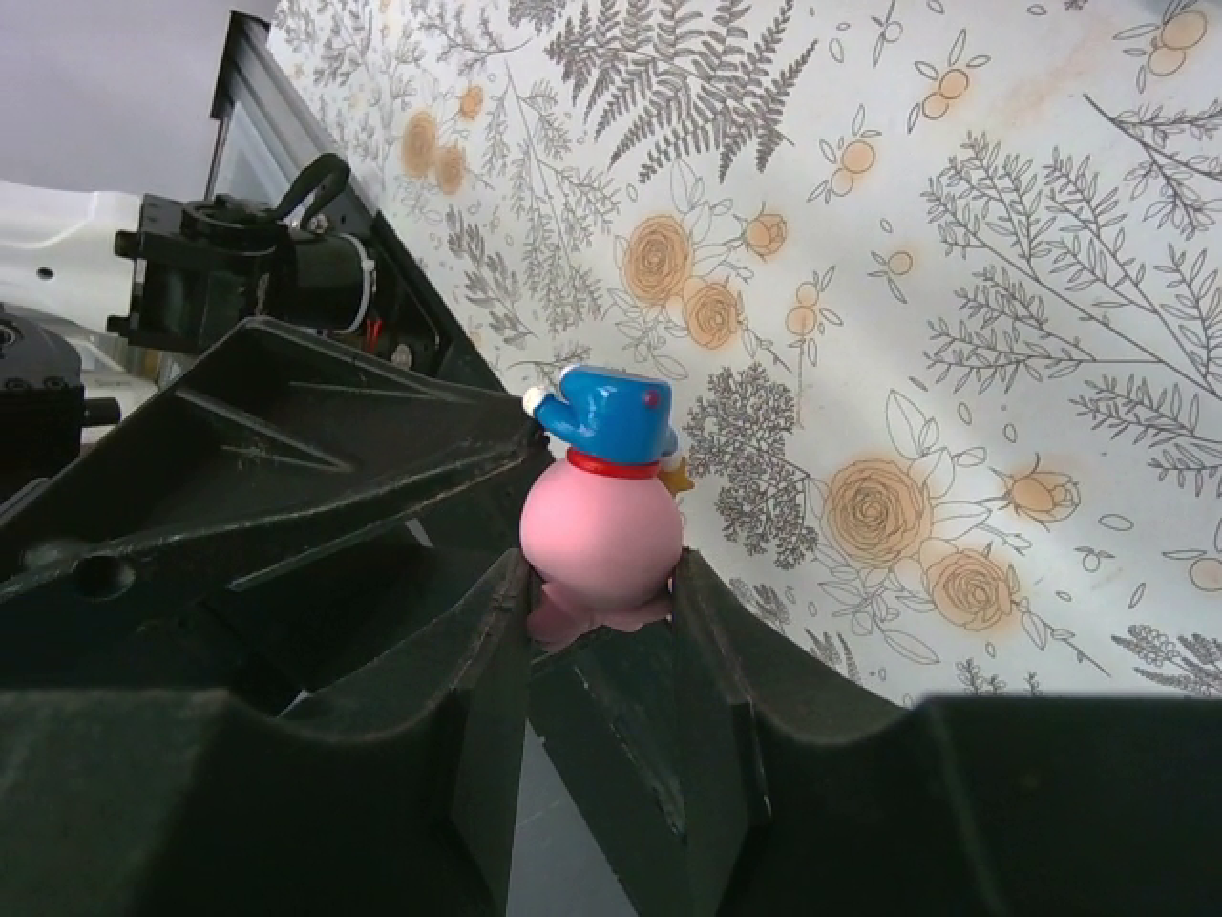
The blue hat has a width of 0.015 meters.
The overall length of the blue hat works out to 0.024 meters.
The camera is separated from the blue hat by 0.127 meters.
